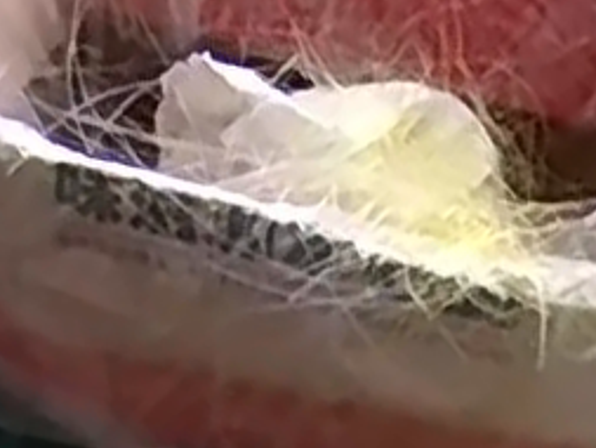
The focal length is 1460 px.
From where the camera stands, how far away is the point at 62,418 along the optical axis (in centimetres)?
49.2

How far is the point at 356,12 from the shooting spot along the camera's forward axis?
1.754ft

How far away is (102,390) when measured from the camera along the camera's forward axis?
1.580 feet

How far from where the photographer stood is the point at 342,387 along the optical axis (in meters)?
0.439

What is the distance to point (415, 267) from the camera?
430 millimetres

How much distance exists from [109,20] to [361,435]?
0.203 m

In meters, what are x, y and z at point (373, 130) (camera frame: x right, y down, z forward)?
(0.027, -0.034, 0.529)

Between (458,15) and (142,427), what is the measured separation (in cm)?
18.6

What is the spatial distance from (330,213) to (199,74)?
0.115 metres

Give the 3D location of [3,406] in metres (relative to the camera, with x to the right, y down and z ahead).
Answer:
(-0.102, 0.063, 0.500)

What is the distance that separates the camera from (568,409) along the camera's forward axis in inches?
16.87

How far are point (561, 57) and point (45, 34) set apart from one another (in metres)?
0.189

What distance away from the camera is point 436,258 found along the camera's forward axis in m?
0.431

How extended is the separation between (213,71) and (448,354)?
6.12 inches

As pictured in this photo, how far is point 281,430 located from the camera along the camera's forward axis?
453mm

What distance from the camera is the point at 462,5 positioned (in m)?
0.530

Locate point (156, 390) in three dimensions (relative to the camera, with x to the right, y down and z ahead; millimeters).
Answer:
(-46, 54, 473)
